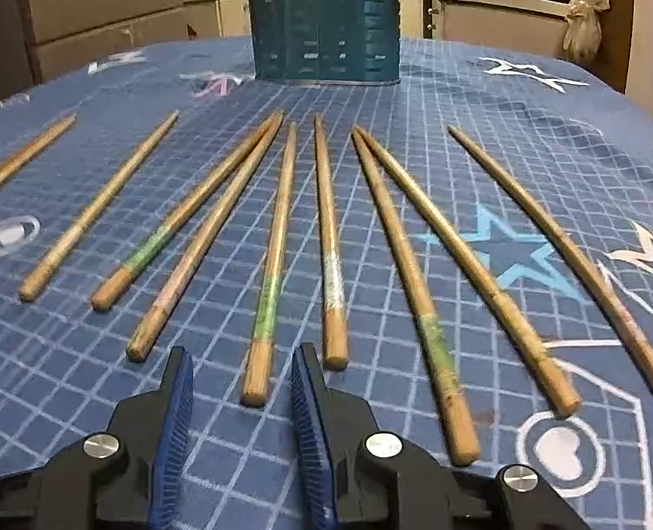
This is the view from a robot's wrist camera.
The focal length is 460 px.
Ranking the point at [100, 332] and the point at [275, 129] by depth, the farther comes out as the point at [275, 129].
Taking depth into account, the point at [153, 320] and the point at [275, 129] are 7.6 in apart.
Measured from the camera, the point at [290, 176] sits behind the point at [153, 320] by 3.7 in.
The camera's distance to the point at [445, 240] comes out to 7.5 in.
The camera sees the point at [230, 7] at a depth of 61.6 in.
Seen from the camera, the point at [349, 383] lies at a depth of 5.2 in.
